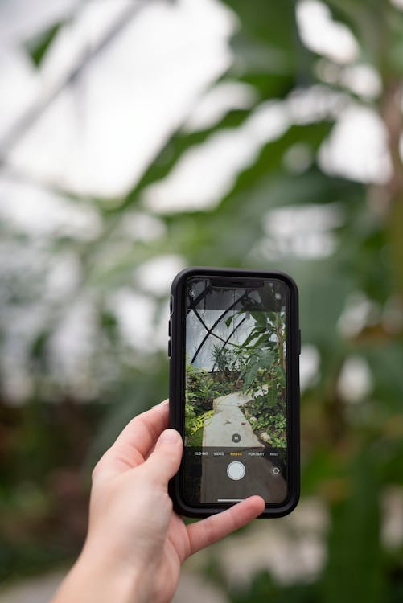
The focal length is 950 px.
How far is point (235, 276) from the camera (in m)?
0.621
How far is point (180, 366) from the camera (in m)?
0.592
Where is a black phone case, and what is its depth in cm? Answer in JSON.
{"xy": [180, 384], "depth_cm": 59.1}
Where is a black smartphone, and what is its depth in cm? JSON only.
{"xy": [236, 390], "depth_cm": 61.3}
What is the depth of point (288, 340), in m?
0.615
